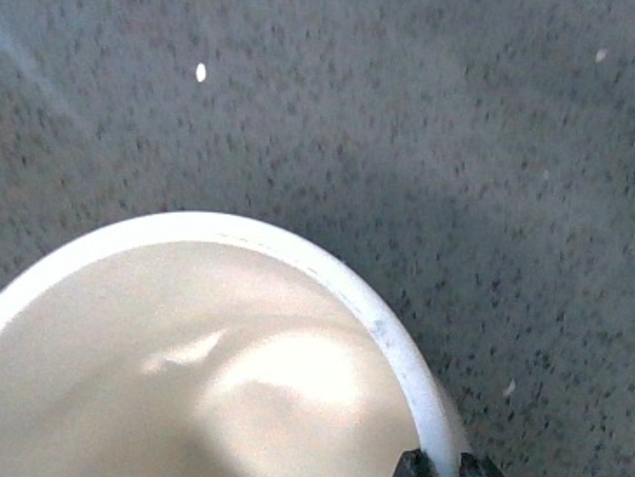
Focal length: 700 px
Find the depth of the point at (70, 420). Give it in centimetres. 13.9
Does the point at (220, 56) lie beyond 60 cm of the camera? no
Where along the depth axis is the point at (263, 359), counting from the camera? Give it in centimetres. 17.2
